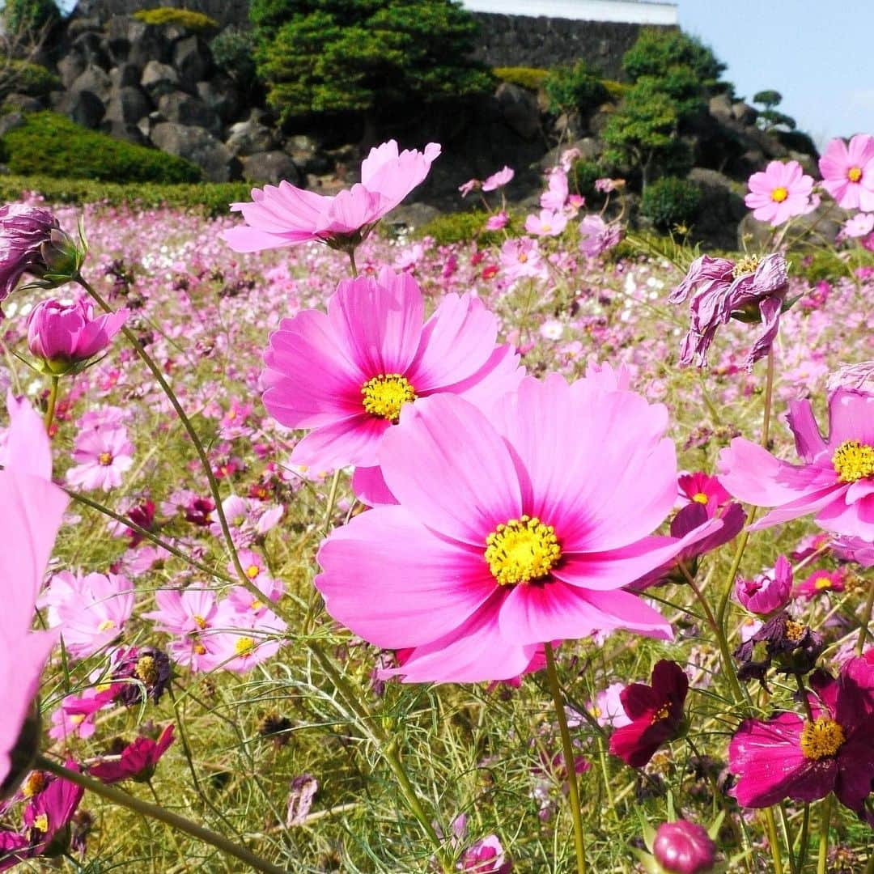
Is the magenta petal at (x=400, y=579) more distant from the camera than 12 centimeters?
yes

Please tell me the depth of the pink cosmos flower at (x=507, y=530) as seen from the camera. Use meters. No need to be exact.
approx. 0.27 meters

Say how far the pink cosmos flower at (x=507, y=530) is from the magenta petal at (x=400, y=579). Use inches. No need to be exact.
approx. 1 inch

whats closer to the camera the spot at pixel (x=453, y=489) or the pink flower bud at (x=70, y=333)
the spot at pixel (x=453, y=489)

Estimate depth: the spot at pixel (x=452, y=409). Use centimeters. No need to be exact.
approx. 26 centimeters

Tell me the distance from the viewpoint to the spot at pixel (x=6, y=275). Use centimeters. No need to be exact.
approx. 34 centimeters

